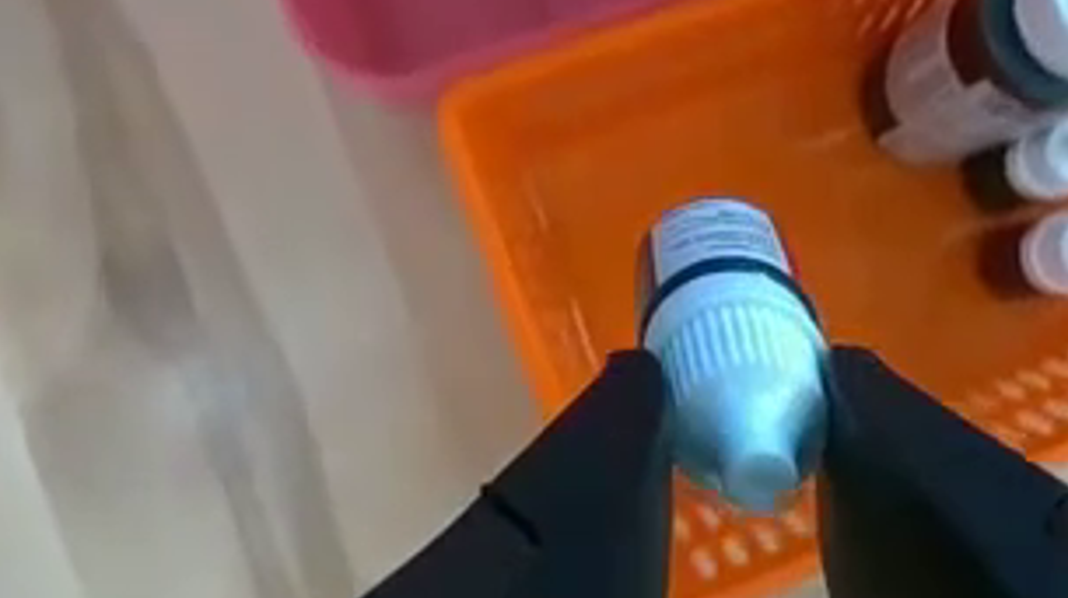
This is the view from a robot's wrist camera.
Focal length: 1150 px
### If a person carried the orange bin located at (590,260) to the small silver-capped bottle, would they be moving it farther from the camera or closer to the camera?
Closer

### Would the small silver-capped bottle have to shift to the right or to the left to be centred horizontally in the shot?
Left

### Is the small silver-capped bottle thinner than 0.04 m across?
Yes

